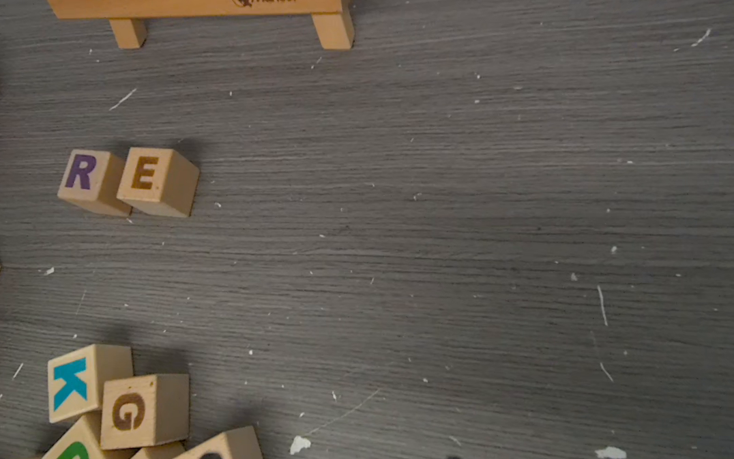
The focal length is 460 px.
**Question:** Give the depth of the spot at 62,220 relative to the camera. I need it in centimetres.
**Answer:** roughly 29.8 cm

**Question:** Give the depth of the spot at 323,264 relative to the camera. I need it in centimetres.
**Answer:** roughly 24.6 cm

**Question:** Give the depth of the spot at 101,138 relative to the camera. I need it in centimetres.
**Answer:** roughly 30.9 cm

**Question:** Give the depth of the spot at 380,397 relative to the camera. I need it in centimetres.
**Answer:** roughly 22.2 cm

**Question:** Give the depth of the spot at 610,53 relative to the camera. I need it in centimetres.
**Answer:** roughly 23.9 cm

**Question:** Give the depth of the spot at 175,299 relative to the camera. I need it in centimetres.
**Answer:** roughly 26.1 cm

